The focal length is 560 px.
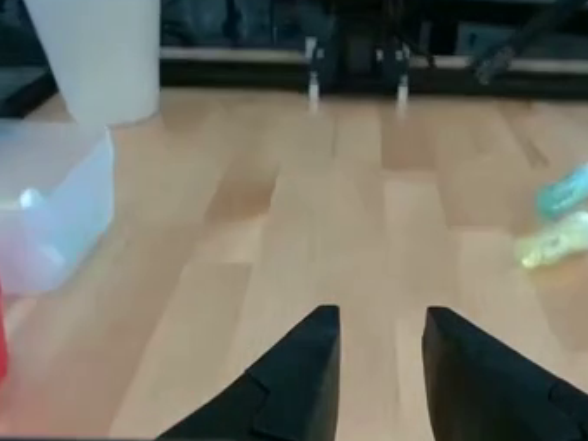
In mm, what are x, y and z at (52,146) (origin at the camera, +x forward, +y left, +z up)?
(420, 174, 53)

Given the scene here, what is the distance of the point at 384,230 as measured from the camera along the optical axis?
15.76 inches

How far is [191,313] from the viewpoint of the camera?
0.328 meters

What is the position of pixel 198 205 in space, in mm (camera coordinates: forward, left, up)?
(434, 72, 11)

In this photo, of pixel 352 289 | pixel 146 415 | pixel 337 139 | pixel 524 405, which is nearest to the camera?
pixel 524 405

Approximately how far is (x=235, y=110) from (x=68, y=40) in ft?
0.556

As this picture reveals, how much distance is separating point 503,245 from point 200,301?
0.681 ft

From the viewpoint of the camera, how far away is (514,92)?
639 mm

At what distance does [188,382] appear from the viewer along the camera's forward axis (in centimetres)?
28.3

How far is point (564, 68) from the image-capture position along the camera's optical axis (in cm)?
70.1

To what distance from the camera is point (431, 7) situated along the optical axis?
96.4cm

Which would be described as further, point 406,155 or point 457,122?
point 457,122

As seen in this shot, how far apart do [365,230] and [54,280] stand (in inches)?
8.05

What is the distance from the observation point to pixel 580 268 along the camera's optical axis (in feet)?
1.169

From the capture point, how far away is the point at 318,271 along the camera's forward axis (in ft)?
1.178

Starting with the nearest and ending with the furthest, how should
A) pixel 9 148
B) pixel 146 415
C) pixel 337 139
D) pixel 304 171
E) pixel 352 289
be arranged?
pixel 146 415 < pixel 352 289 < pixel 9 148 < pixel 304 171 < pixel 337 139

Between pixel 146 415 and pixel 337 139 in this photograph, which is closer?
pixel 146 415

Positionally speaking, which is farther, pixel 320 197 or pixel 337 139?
pixel 337 139

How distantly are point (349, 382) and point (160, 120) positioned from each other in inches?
15.34

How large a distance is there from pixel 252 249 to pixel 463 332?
298 millimetres

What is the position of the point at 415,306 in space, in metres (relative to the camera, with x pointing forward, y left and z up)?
(0.328, -0.072, -0.051)

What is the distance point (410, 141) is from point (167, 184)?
23.0 cm

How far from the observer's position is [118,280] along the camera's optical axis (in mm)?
356
